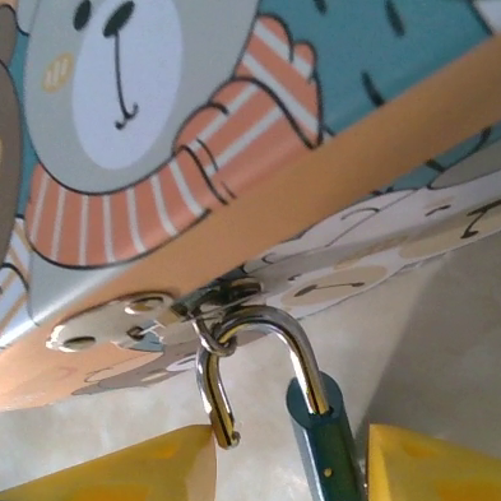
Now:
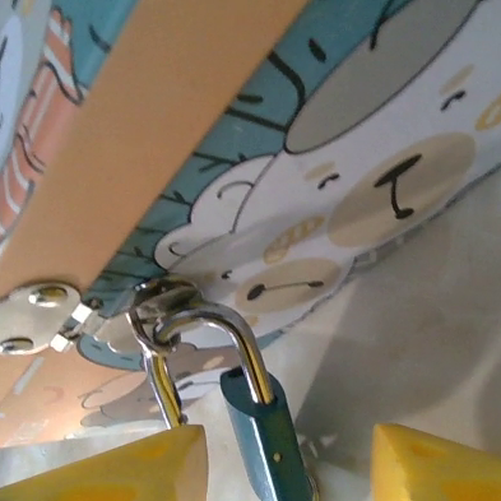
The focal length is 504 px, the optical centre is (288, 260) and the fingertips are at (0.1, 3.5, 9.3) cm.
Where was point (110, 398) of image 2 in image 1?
[114, 373]
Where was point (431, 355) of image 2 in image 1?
[500, 355]
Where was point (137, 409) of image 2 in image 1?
[130, 380]
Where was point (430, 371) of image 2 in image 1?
[497, 371]
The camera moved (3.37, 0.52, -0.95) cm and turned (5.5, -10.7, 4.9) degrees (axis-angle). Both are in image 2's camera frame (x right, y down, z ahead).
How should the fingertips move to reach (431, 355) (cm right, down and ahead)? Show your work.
Same point in image 1: (500, 355)
Lens distortion: small
Corrected for the turn = (500, 355) rotated by (-5.5, 10.7, -4.9) degrees = (639, 394)
Disparity in x = 639 - 431 = 208 px
Pixels from centre = 639 - 288 = 351 px
Depth = (focal length * move right - pixels from centre * move ahead) / disparity = (504 * 3.37 - 351 * (-0.95)) / 208 = (1698.48 - (-333.45)) / 208 = 2031.93 / 208 = 9.8 cm
Right of the camera = (x - centre x) * depth / focal length = (431 - 288) * 9.8 / 504 = 2.8 cm
Down from the camera = (y - centre y) * depth / focal length = (355 - 260) * 9.8 / 504 = 1.8 cm
Offset = (right, down, depth) - fingertips = (2.8, 1.8, 9.8) - (0.1, 3.5, 9.3) = (2.7, -1.7, 0.5) cm
Between the fingers? maybe
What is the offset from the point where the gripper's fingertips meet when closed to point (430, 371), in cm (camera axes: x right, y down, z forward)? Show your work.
Same point in image 1: (497, 371)
Lens distortion: small
Corrected for the turn = (497, 371) rotated by (-5.5, 10.7, -4.9) degrees = (638, 413)
Disparity in x = 638 - 430 = 208 px
Pixels from centre = 638 - 288 = 350 px
Depth = (focal length * move right - pixels from centre * move ahead) / disparity = (504 * 3.37 - 350 * (-0.95)) / 208 = (1698.48 - (-332.5)) / 208 = 2030.98 / 208 = 9.8 cm
Right of the camera = (x - centre x) * depth / focal length = (430 - 288) * 9.8 / 504 = 2.8 cm
Down from the camera = (y - centre y) * depth / focal length = (371 - 260) * 9.8 / 504 = 2.2 cm
Offset = (right, down, depth) - fingertips = (2.8, 2.2, 9.8) - (0.1, 3.5, 9.3) = (2.7, -1.3, 0.5) cm
Between the fingers? maybe
